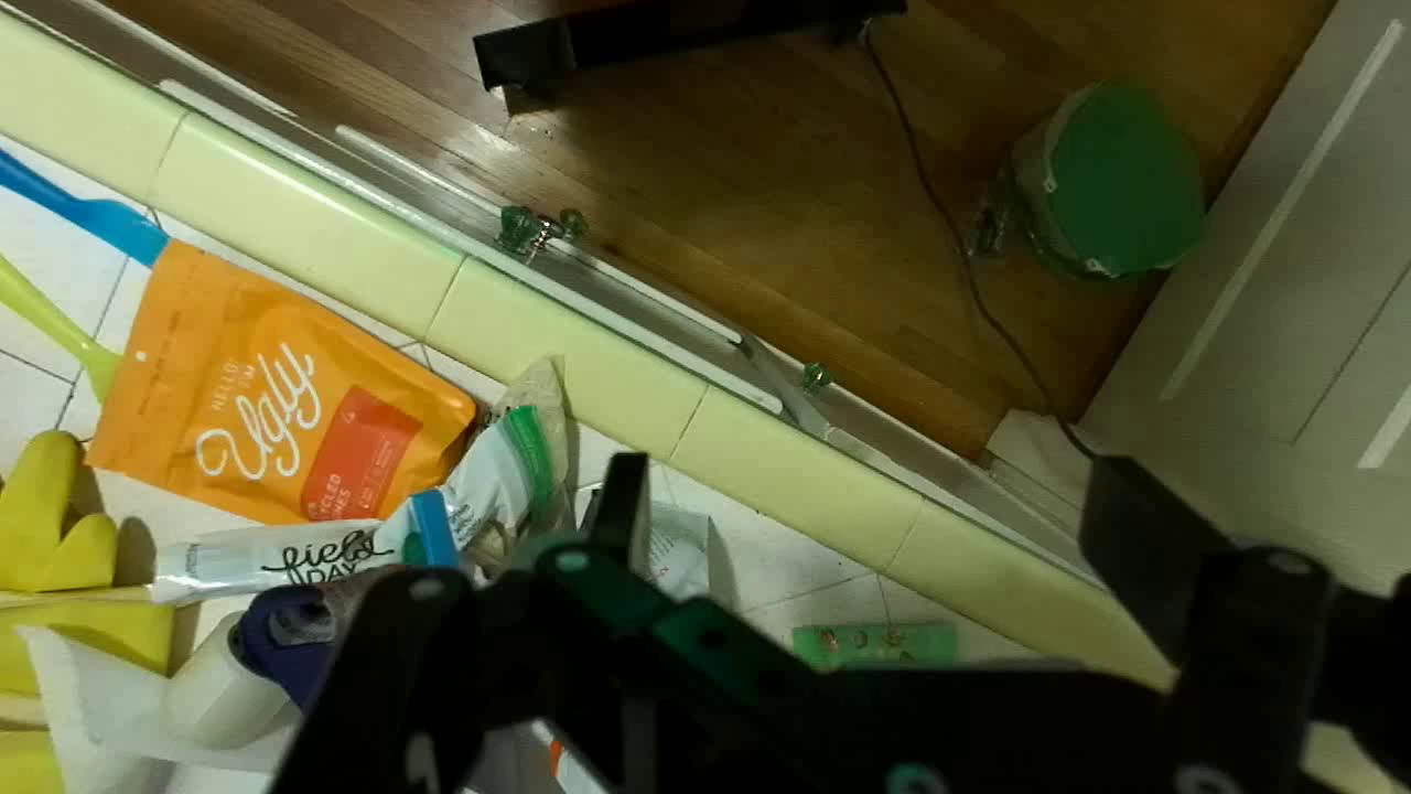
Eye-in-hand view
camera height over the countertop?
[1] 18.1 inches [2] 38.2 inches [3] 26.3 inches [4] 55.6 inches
1
